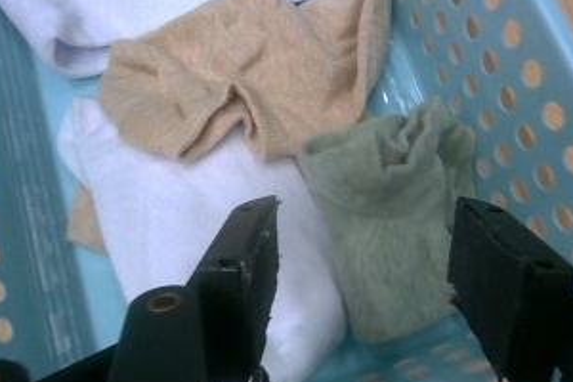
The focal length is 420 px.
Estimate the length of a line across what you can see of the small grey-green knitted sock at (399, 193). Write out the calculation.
Physical size ≈ 7.8 cm
Edges: (376, 119), (439, 317)
Size in the image = √((439 − 376)² + (317 − 119)²) = 208 px
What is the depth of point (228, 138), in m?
0.170
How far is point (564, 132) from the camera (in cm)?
12.4
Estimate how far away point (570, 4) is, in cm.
21.9
